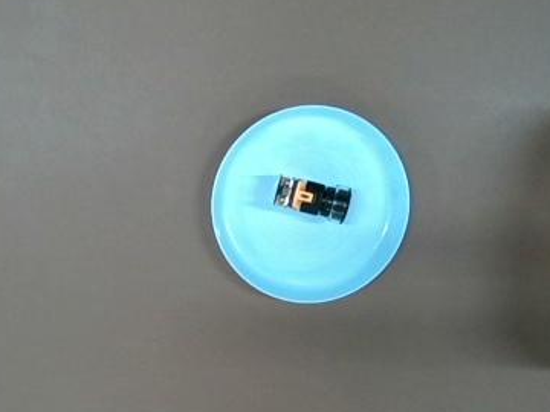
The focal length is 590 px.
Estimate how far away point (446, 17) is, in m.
0.545
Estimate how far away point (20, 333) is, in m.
0.594
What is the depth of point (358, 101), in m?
0.558
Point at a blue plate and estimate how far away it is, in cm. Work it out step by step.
Pixel: (298, 257)
Edge pixels: (211, 204), (408, 204)
Size in the image = 408 − 211 = 197 px
Actual size ≈ 18.6 cm
Depth = focal length × actual size ÷ size in the image = 590 × 18.6 ÷ 197 = 55.7 cm
